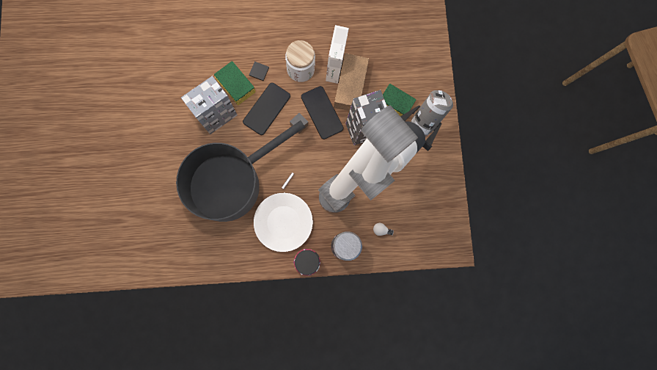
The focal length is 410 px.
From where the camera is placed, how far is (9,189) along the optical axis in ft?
3.723

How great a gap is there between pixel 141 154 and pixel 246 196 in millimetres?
322

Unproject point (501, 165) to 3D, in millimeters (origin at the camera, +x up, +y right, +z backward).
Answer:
(98, 871, -2085)

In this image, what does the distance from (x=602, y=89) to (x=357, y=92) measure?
1705 mm

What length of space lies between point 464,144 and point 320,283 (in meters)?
0.998

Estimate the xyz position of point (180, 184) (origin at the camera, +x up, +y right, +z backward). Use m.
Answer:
(0.001, -0.384, -1.074)

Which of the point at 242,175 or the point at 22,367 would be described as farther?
the point at 22,367

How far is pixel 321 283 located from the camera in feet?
6.397

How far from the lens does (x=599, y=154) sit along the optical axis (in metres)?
2.122

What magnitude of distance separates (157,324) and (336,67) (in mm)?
1458

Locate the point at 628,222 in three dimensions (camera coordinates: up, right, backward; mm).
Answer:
(-186, 1504, -2076)

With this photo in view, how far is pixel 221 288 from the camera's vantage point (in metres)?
1.922

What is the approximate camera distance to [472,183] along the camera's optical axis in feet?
6.767

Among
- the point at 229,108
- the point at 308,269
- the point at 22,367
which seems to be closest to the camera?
the point at 308,269

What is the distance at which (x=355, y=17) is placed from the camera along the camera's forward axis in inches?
49.88

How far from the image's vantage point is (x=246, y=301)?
6.298 feet

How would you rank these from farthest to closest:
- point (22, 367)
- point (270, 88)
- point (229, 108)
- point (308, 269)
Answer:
point (22, 367), point (270, 88), point (229, 108), point (308, 269)

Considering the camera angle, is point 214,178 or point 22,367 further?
point 22,367

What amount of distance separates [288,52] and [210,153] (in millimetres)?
347

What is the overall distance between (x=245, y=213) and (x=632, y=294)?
198.2 cm

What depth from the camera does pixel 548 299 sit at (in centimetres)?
199.6

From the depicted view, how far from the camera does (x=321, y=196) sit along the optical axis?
1143mm
